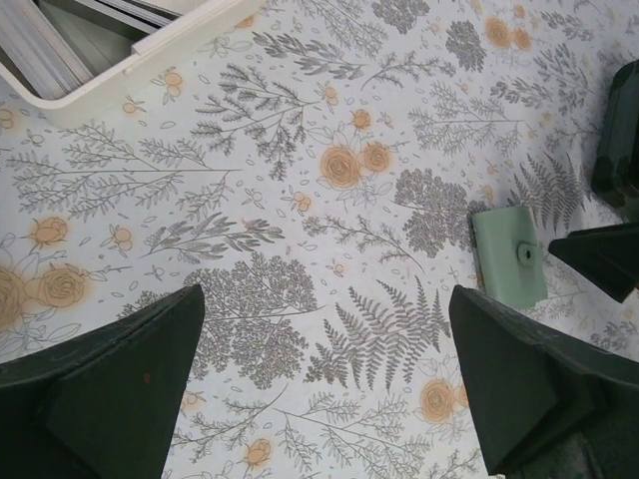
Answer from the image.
<question>Point x=490, y=67 is how far from the camera (m)? Roughly is fine.</question>
<answer>0.49 metres.</answer>
<question>Point x=343, y=306 is less than 0.2 metres from camera, true? True or false?</question>
<answer>False.</answer>
<question>Relative to the camera, is point x=320, y=427 nearer than point x=101, y=291? True or false?</question>
<answer>False.</answer>
<question>which is nearer, point x=116, y=43 or point x=433, y=189</question>
<answer>Point x=116, y=43.</answer>
<question>Give me the range from the camera to point x=195, y=115. Report lengths in m. Roughly is fine.</question>
<answer>0.35 metres.</answer>
<question>Could you work out the distance between point x=101, y=291 and point x=433, y=189 (m)? Roughly is fine.</question>
<answer>0.31 metres.</answer>
<question>What is the Euclidean distance between point x=320, y=427 and point x=490, y=67 (m)? Roughly is fine.</question>
<answer>0.43 metres.</answer>
<question>How distant is point x=116, y=43 from point x=343, y=306 (m)? Roughly is fine.</question>
<answer>0.27 metres.</answer>
